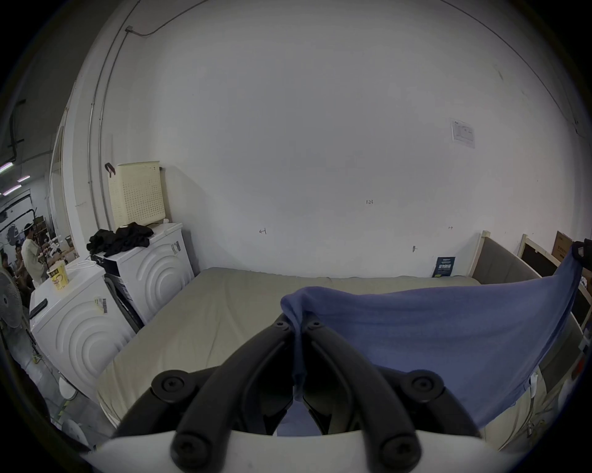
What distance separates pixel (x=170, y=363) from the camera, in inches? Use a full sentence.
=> Relative to the camera, pixel (x=170, y=363) sits at a depth of 17.8 inches.
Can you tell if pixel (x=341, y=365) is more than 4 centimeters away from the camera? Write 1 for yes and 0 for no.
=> 1
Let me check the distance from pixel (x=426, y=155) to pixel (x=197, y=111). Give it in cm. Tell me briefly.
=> Straight-line distance, pixel (x=426, y=155) to pixel (x=197, y=111): 149.7 centimeters.
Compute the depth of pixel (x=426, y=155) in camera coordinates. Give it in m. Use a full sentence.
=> Measured from the camera, pixel (x=426, y=155) is 0.761 meters away.
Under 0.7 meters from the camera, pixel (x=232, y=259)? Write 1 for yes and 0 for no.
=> 0
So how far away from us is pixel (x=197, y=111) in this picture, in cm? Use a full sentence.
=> In camera coordinates, pixel (x=197, y=111) has a depth of 88.3 centimeters.
